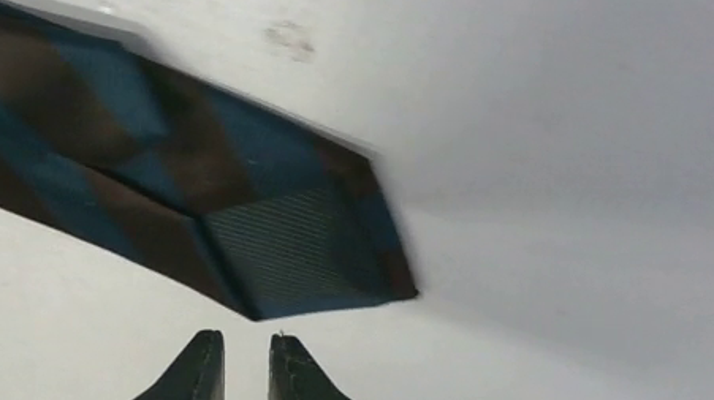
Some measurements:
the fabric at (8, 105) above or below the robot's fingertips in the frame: Above.
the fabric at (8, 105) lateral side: Left.
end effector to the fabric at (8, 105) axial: 0.054 m.
